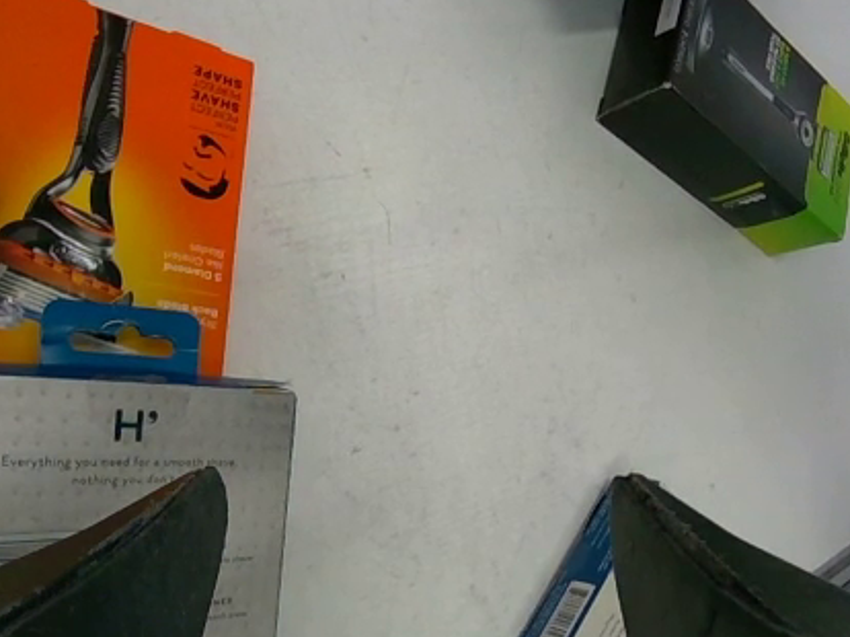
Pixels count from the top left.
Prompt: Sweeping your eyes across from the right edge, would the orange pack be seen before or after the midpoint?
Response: after

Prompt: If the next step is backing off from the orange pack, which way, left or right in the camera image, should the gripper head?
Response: right

